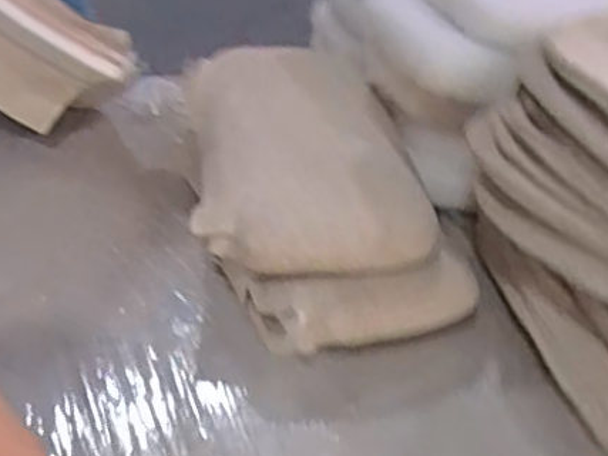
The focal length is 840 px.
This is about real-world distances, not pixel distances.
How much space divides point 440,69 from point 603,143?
295 millimetres

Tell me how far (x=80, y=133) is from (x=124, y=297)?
1.179ft

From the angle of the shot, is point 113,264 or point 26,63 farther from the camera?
point 26,63

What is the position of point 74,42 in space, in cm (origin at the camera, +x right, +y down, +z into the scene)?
(-27.8, -22.5, 103.7)

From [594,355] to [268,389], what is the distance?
0.29 meters

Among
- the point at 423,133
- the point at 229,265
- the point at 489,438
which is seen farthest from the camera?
the point at 423,133

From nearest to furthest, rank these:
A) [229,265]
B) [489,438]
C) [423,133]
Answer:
1. [489,438]
2. [229,265]
3. [423,133]

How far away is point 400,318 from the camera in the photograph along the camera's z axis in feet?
2.54

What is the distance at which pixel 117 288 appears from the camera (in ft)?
2.93

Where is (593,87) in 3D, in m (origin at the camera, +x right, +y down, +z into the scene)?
(0.244, -0.118, 0.713)

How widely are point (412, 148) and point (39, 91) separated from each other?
18.70 inches

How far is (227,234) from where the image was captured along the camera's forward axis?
0.80 metres

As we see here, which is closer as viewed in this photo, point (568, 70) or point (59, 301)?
point (568, 70)

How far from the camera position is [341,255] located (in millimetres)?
801

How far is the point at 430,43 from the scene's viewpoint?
960mm

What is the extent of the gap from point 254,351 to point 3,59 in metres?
0.50

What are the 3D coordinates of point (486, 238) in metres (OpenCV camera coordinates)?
(0.221, 0.013, 1.018)

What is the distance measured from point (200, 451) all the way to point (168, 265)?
0.27 metres

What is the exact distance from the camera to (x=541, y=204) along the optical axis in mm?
757

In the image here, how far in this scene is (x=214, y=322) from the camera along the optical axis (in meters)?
0.85

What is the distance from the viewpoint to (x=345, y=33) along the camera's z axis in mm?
1238

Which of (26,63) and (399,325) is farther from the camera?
(26,63)

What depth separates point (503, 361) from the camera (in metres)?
0.82
